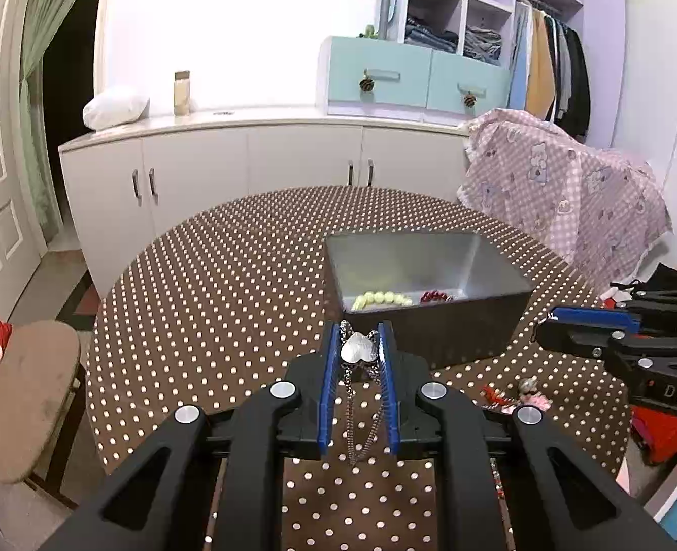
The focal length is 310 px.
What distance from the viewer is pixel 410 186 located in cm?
107.6

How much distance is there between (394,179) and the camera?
1.053 metres

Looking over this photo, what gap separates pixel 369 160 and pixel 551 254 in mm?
750

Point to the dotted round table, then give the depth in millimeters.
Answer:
[235, 295], 283 millimeters

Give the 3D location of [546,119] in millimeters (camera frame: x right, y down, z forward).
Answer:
(868, -641, 981)

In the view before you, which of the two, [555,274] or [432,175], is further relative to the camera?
[432,175]

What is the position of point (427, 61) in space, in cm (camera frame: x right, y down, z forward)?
(31.0, -76.3, 90.2)

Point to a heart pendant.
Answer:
[359, 348]

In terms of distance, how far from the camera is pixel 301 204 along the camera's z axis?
0.464 m

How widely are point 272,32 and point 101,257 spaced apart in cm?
118.0

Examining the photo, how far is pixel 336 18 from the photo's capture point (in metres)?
1.032

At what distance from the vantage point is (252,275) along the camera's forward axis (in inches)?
12.11

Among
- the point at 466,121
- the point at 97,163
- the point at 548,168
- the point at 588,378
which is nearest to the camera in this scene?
the point at 588,378

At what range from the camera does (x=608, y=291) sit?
34.27 inches

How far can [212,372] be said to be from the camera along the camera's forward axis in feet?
0.679

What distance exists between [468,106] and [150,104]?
1.400 metres

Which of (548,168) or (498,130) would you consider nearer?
(548,168)

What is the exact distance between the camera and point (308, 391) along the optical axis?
3.23 inches

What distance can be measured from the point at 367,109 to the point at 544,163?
2.053 feet
